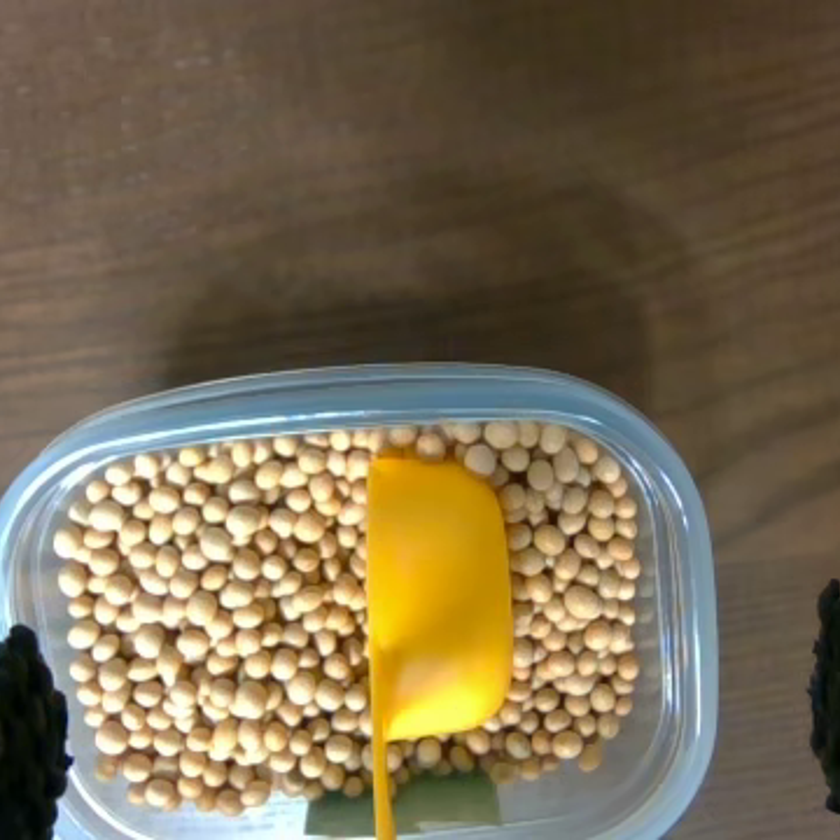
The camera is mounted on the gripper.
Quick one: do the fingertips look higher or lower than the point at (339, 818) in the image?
In the image, the fingertips appear higher than the point at (339, 818).
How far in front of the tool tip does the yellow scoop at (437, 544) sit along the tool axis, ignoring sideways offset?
That'd be 6.8 centimeters.
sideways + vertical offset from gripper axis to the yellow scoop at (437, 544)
Shift 0.5 centimeters to the right and 2.3 centimeters down.
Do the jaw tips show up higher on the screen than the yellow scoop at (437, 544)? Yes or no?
No.
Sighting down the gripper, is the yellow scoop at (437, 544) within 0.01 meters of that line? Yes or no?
no
